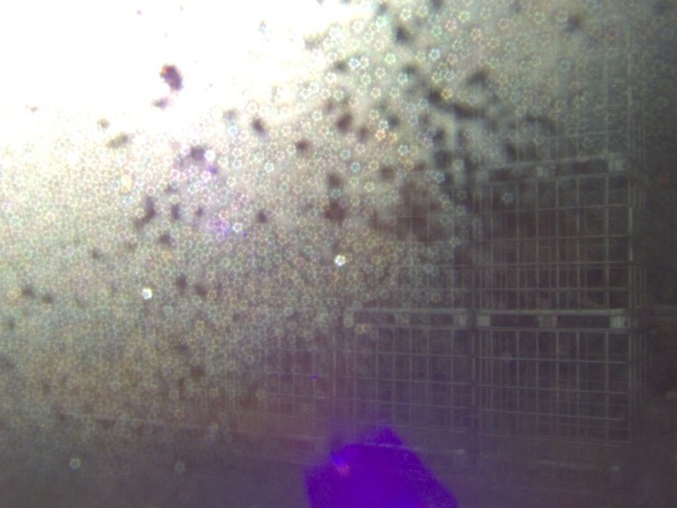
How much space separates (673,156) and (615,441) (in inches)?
486

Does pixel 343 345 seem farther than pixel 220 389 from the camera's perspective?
No

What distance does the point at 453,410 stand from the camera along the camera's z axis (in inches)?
331

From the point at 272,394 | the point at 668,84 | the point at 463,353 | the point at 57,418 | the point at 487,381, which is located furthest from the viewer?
the point at 668,84

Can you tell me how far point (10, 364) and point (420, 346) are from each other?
528 centimetres

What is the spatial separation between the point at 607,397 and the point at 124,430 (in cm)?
478

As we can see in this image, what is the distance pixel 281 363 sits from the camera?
9.38m

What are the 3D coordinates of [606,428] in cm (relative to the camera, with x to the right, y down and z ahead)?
(236, 151, 767)

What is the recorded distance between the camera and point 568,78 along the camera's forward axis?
25.1 feet

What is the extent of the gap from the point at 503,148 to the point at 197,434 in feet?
13.4

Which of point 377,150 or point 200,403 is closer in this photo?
point 377,150

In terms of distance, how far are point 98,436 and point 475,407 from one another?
3975 mm

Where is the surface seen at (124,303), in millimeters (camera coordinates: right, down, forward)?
(-2794, 612, 10673)

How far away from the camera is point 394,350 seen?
855 centimetres

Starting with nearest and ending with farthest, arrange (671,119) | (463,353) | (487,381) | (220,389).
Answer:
(487,381) < (463,353) < (220,389) < (671,119)

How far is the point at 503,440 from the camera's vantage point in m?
8.20

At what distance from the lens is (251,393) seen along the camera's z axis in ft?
31.2

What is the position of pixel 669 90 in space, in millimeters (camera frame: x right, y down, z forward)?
(5320, -2534, 14234)

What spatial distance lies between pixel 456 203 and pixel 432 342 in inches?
58.4

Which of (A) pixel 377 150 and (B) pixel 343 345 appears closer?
(A) pixel 377 150

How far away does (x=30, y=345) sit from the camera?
31.1 feet

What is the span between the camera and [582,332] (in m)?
8.03

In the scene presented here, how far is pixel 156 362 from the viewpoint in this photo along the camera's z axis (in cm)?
859
